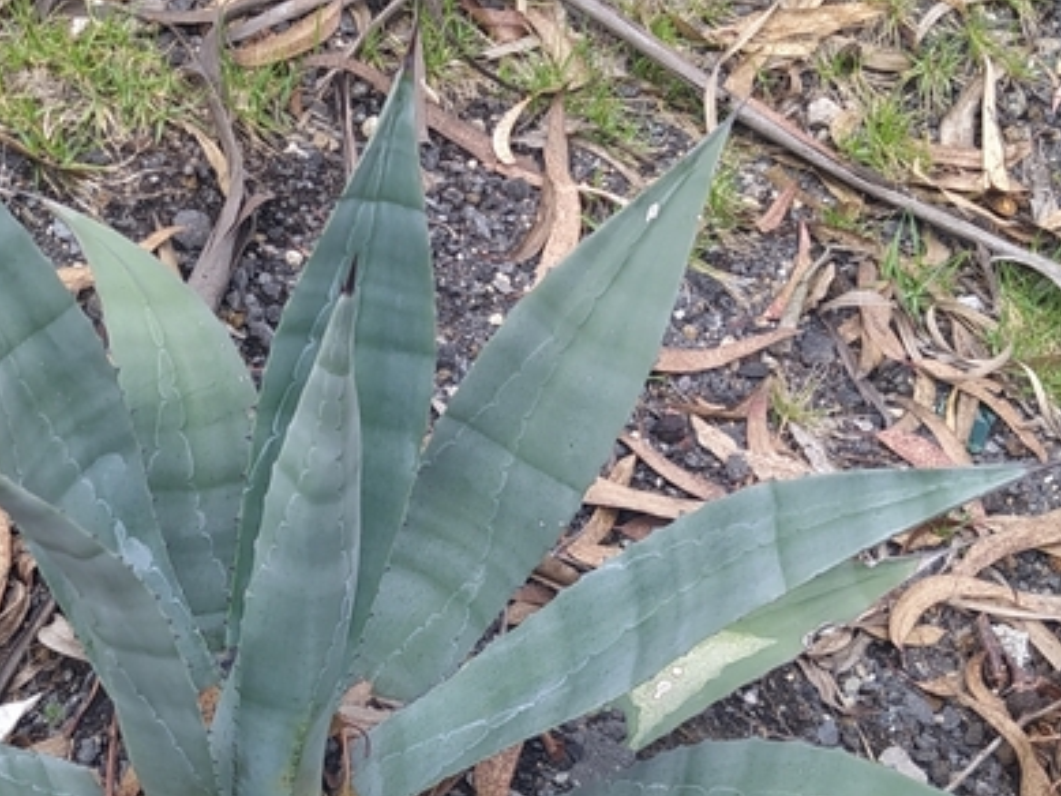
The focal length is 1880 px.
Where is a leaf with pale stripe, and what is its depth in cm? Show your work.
Pixel: (645, 620)
Endpoints: (355, 775), (1007, 467)
Size in the image = √((1007 − 355)² + (775 − 467)²) = 721 px
Actual size ≈ 33.3 cm
Depth = focal length × actual size ÷ size in the image = 1880 × 33.3 ÷ 721 = 86.8 cm
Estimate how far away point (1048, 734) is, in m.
1.150
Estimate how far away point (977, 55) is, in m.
1.512
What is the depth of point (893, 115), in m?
1.440
